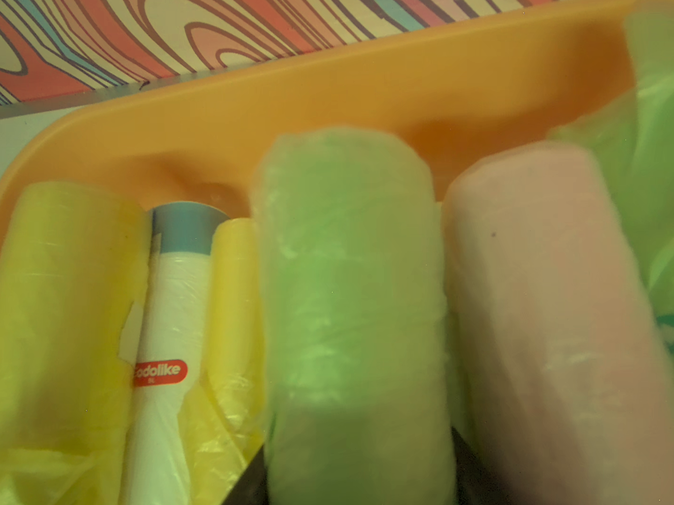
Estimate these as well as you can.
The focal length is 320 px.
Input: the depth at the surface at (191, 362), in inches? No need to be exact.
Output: 6 in
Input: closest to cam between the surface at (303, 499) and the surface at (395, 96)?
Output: The surface at (303, 499)
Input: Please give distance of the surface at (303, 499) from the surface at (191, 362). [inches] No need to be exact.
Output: 4 in
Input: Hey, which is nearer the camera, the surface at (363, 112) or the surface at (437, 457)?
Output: The surface at (437, 457)
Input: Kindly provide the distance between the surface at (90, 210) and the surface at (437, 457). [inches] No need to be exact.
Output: 7 in
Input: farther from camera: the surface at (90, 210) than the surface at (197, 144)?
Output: No
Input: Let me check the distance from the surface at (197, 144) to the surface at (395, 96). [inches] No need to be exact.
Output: 5 in
